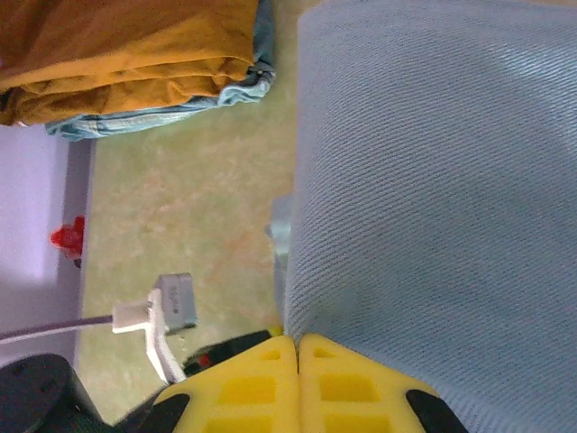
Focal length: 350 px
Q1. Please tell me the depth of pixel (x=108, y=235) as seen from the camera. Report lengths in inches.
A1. 18.0 in

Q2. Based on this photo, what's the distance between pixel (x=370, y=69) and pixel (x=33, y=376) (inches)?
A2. 8.7 in

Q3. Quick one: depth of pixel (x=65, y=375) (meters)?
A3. 0.176 m

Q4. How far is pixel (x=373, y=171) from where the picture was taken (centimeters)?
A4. 12.8 cm

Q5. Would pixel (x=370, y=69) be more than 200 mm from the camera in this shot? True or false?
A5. False

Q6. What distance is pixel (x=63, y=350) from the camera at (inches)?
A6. 20.3 in

